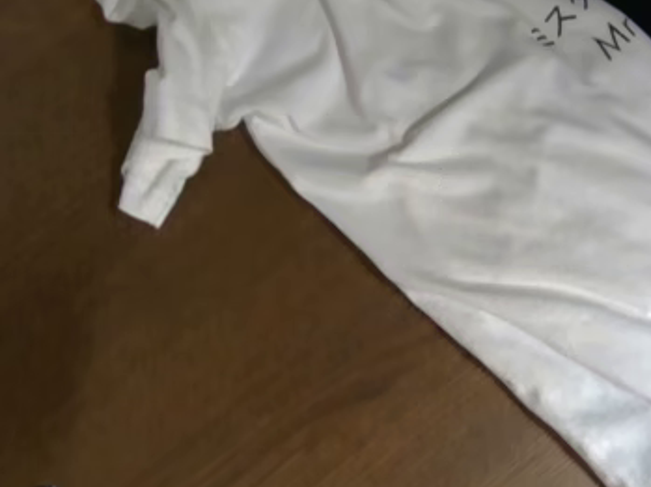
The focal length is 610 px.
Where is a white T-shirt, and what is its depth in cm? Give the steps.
Position in the image: (476, 116)
Edge pixels: (457, 338), (641, 32)
Span in pixels = sqrt((641 - 457)^2 + (338 - 32)^2) = 357 px
Physical span ≈ 18.4 cm
Depth = focal length * physical span / span in pixels = 610 * 18.4 / 357 = 31.4 cm
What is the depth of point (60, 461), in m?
0.308
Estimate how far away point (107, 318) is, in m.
0.322
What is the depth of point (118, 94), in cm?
34.7
